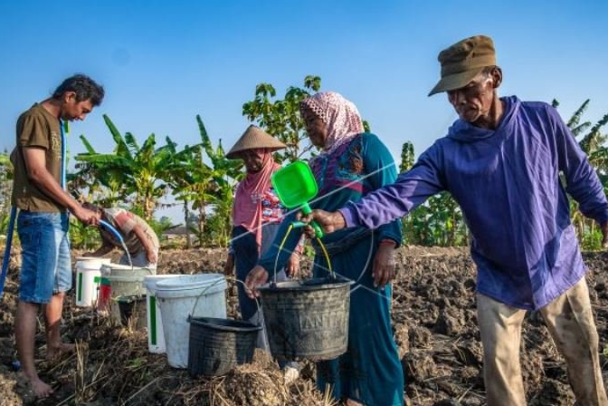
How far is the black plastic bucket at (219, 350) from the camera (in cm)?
279.1
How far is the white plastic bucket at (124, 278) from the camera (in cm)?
430.9
